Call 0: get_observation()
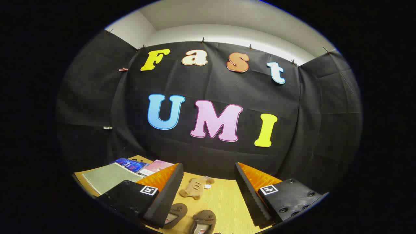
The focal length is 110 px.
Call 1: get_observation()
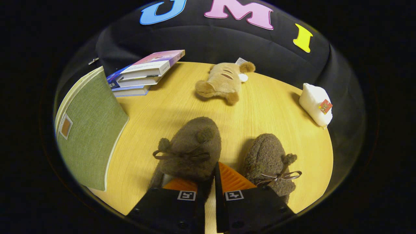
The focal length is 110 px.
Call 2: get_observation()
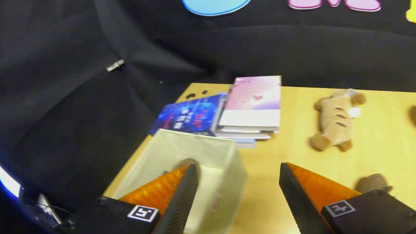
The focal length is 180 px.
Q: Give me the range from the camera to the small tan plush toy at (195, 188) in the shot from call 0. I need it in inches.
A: About 17.8 inches
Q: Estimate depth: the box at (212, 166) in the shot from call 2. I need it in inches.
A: About 18.0 inches
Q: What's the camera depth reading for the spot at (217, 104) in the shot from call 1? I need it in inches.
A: About 10.8 inches
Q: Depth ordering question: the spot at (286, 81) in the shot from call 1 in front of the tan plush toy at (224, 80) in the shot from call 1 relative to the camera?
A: No
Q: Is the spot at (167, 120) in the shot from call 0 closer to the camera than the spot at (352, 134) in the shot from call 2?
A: No
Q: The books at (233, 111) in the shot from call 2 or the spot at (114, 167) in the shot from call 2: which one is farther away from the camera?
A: The spot at (114, 167) in the shot from call 2
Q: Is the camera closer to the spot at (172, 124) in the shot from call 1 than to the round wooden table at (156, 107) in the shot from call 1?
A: Yes
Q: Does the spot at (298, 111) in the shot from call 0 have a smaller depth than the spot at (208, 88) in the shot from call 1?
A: No
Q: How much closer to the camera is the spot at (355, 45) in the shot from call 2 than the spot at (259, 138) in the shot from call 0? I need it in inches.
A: 13.2 inches
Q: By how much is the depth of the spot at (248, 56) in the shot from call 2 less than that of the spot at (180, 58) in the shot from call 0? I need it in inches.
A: 6.8 inches
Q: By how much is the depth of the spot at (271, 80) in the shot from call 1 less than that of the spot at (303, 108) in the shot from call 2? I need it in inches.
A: 4.4 inches
